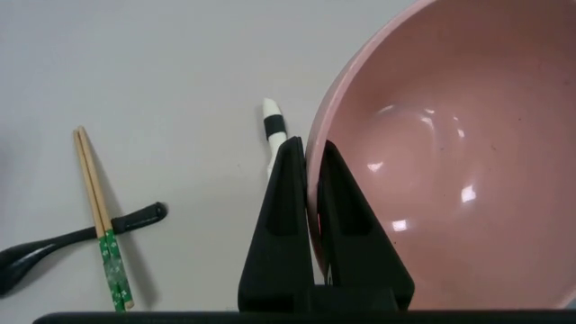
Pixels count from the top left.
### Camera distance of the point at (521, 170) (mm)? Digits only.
149

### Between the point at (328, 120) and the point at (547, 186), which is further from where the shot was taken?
point at (547, 186)

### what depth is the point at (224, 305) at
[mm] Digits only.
254

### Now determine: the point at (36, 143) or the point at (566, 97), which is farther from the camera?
point at (36, 143)

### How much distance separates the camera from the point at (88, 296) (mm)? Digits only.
257

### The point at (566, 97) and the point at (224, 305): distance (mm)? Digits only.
265

